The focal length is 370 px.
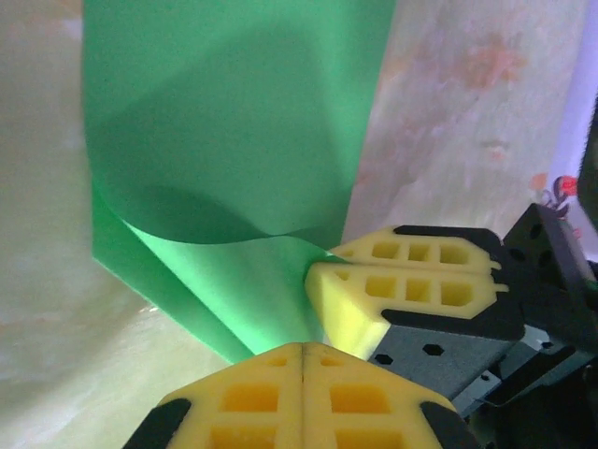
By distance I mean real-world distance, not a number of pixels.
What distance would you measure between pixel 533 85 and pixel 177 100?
373mm

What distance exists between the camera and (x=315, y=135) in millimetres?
133

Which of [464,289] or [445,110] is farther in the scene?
[445,110]

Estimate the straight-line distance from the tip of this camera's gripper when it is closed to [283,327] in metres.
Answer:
0.04

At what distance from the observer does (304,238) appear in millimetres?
140

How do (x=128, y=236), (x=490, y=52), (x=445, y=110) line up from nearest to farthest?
(x=128, y=236) → (x=445, y=110) → (x=490, y=52)

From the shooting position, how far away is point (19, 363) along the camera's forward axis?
7.9 centimetres

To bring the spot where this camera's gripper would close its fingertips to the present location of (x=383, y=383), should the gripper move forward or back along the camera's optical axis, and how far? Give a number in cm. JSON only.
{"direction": "back", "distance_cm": 2.5}

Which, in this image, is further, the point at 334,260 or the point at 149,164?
the point at 334,260

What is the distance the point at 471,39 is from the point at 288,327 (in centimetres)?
19.9

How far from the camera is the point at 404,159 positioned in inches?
7.36

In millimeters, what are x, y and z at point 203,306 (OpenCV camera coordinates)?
(-29, 25, 112)

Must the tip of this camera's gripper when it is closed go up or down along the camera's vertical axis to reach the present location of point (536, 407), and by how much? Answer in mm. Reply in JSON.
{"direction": "down", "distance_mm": 26}

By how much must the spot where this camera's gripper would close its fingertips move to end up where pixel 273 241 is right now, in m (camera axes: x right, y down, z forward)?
(-0.010, -0.024, 0.031)

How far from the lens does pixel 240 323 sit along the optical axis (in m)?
0.12

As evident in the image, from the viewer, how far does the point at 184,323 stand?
0.355 feet

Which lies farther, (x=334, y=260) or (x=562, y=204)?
(x=562, y=204)

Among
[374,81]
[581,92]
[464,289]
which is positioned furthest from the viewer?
[581,92]

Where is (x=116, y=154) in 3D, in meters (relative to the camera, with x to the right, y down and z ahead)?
(-0.042, -0.016, 0.085)

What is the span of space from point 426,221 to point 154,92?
0.595ft

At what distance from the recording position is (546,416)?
10.7 centimetres

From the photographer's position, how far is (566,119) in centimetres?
52.7

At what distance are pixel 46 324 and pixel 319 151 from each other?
9.8cm

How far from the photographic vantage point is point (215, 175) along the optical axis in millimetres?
106

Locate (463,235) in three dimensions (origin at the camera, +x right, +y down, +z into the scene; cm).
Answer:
(6.3, 0.4, 13.9)

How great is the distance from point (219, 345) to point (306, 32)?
10.6cm

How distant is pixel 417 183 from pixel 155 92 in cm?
15.4
